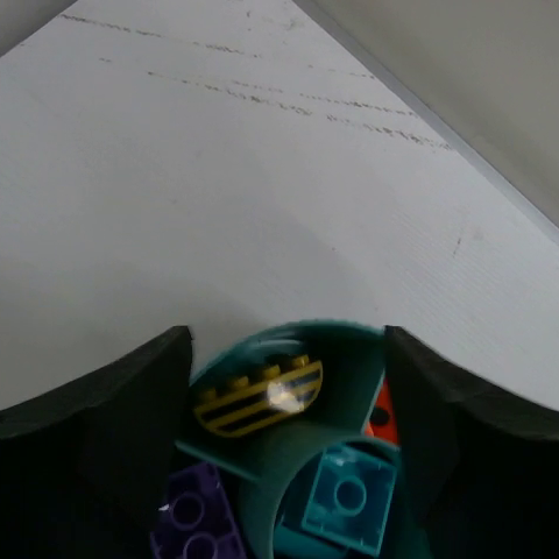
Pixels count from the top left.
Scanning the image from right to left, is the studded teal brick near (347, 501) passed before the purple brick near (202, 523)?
Yes.
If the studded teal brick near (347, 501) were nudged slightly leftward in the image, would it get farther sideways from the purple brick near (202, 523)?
No.
